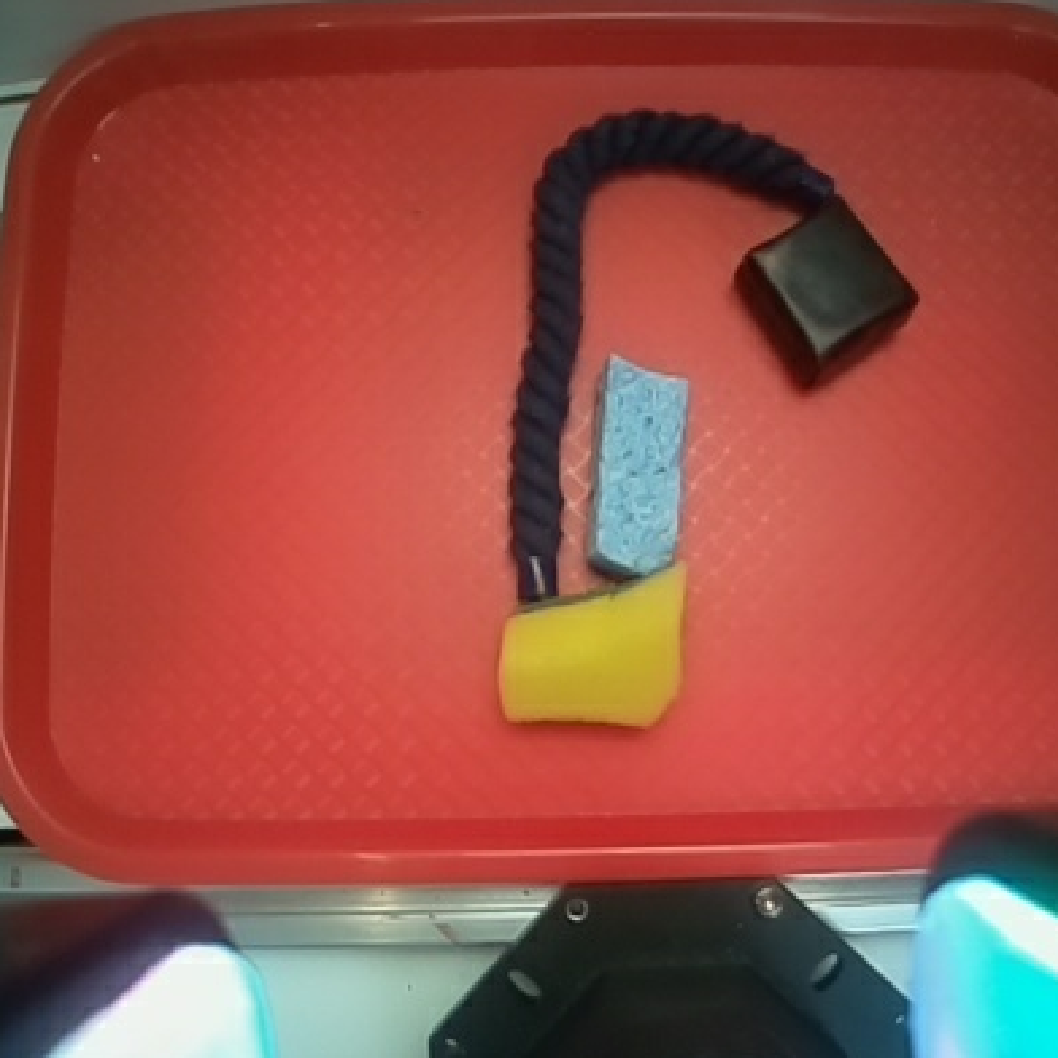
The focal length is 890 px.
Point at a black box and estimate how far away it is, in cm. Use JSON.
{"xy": [821, 287], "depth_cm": 29.3}
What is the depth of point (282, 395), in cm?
30.5
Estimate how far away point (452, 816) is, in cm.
29.3
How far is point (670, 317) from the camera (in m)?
0.311
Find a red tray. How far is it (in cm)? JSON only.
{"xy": [268, 454], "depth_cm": 30.3}
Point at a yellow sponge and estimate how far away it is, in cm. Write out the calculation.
Pixel: (592, 649)
Edge pixels: (500, 645), (681, 645)
Apparent size = 681 - 500 = 181 px
Physical size ≈ 5.8 cm
Depth = focal length * physical size / apparent size = 890 * 5.8 / 181 = 28.5 cm
